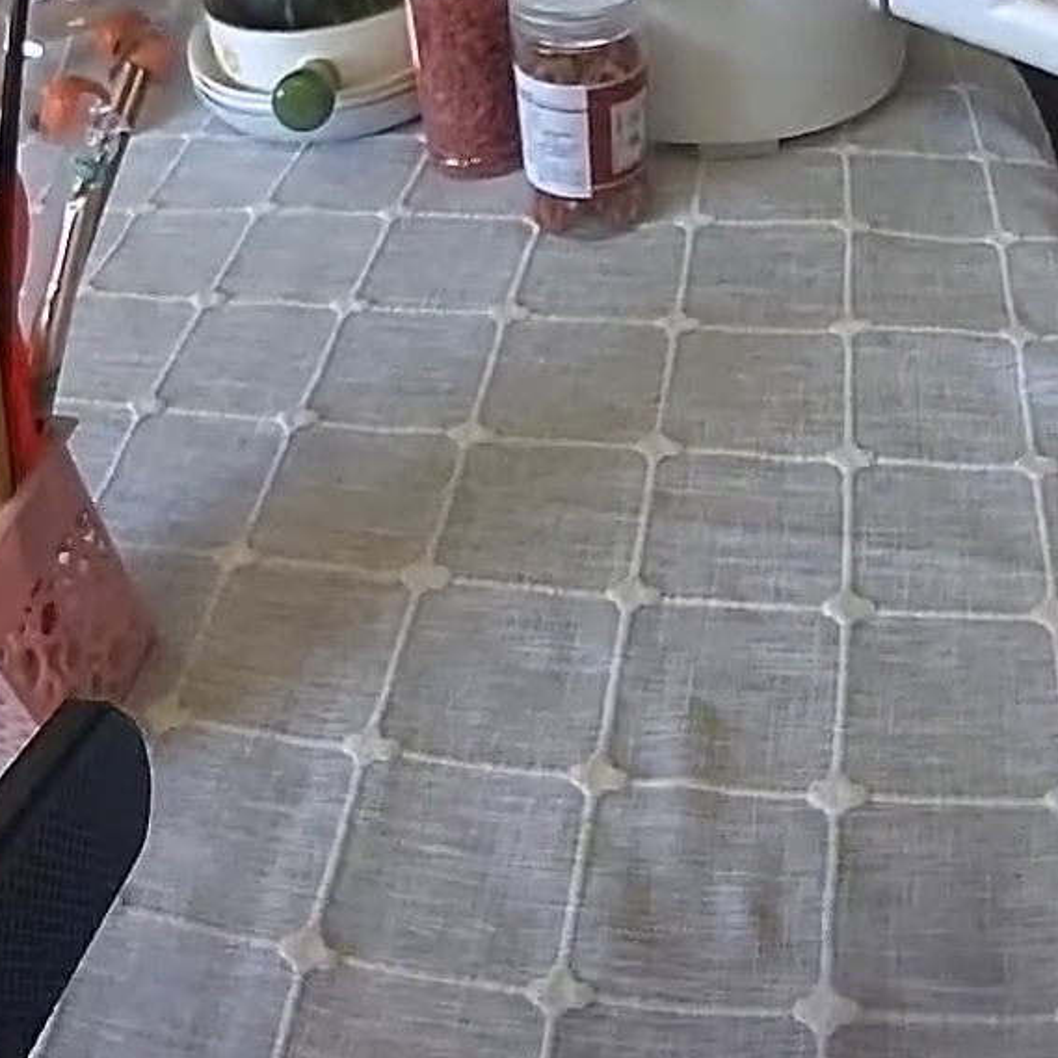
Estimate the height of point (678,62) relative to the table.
0.063 metres.
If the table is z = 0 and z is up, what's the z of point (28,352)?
0.124 metres.
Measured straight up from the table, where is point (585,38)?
0.102 metres.
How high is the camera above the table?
0.307 metres.
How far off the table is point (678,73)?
0.057 metres.
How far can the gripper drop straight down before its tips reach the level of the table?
0.193 metres.
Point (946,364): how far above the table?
0.000 metres.
